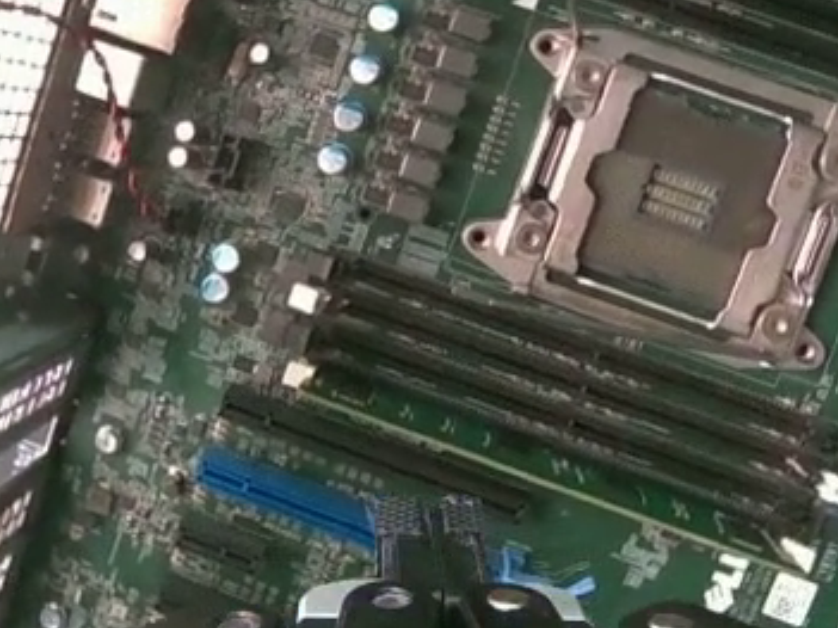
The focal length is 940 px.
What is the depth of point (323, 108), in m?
0.266
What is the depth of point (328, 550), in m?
0.273
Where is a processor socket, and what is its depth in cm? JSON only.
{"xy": [686, 189], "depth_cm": 25.5}
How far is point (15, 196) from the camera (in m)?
0.239
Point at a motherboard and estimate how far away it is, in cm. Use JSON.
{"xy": [605, 177], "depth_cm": 25.6}
